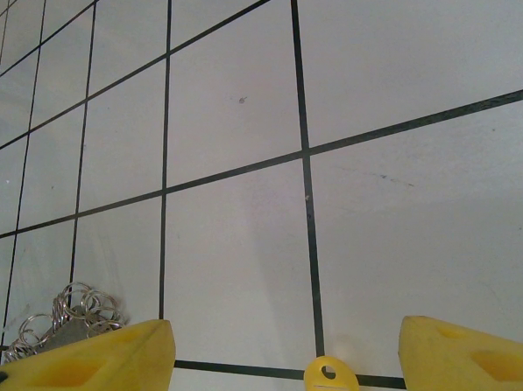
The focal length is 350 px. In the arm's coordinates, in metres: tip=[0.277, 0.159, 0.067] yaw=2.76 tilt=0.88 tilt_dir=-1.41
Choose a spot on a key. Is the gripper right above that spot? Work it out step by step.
Key: pixel (331, 387)
Spot straight below the gripper: (360, 322)
Error right in the image ≈ -0.010 m
Error up in the image ≈ -0.023 m
Image right, in the arm's axes = (cos(yaw), sin(yaw)) = (cos(2.76), sin(2.76)) = (-0.928, 0.372)
Image up, in the arm's axes = (-sin(yaw), cos(yaw)) = (-0.372, -0.928)
Move = error right * image right + error up * image up = -0.010 * (-0.928, 0.372) + (-0.023) * (-0.372, -0.928) = (0.018, 0.018) m
New position = tip + move = (0.277, 0.159) + (0.018, 0.018) = (0.295, 0.177) m
Distance to move = sqrt(0.018^2 + 0.018^2) = 0.025 m
Lined up (within 0.02 m)? 0.025 >= 0.02, so no
